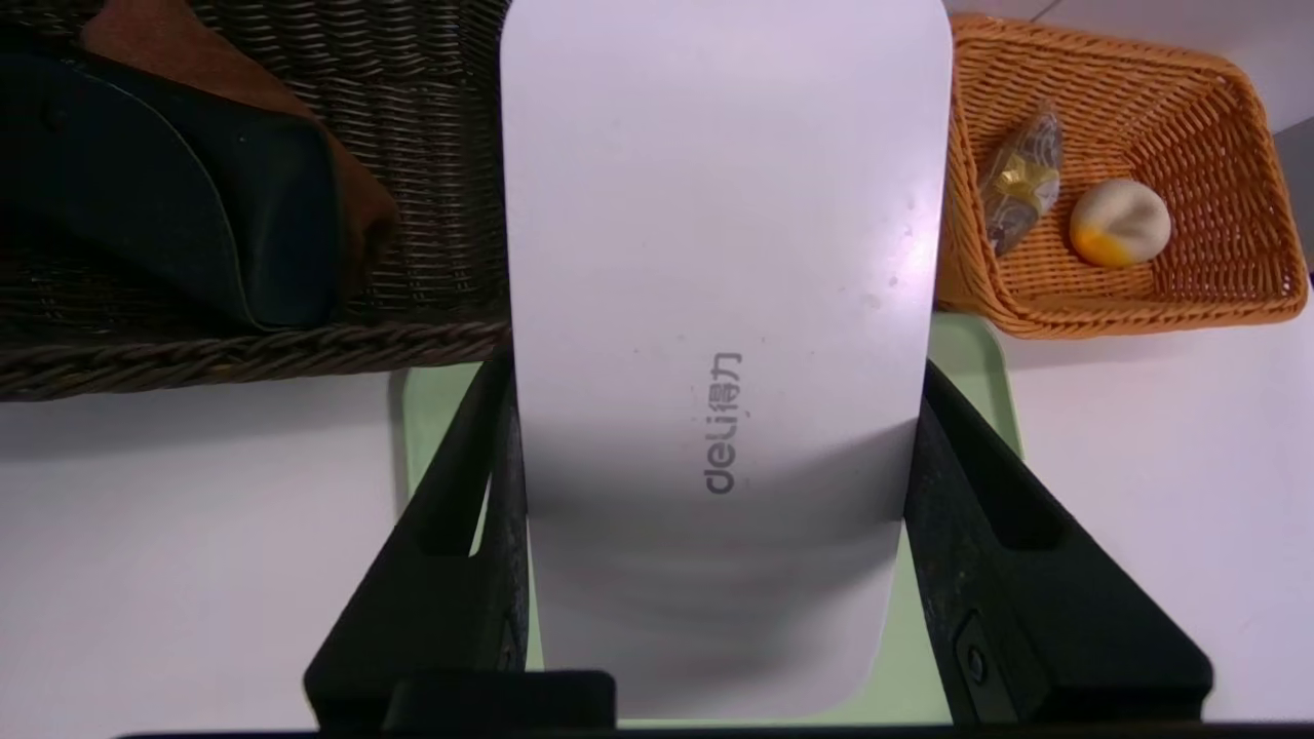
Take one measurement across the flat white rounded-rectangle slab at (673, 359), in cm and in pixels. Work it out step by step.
Physical size ≈ 6.5 cm
Endpoints: (513, 359), (925, 359)
Size in pixels = 925 - 513 = 412 px
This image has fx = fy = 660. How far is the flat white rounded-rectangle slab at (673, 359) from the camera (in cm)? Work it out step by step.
Depth = focal length * physical size / size in pixels = 660 * 6.5 / 412 = 10.4 cm
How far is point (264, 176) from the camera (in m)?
0.210
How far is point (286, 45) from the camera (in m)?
0.317
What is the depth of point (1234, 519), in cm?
50.5
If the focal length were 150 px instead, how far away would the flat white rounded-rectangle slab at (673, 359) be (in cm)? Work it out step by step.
Depth = focal length * physical size / size in pixels = 150 * 6.5 / 412 = 2.4 cm
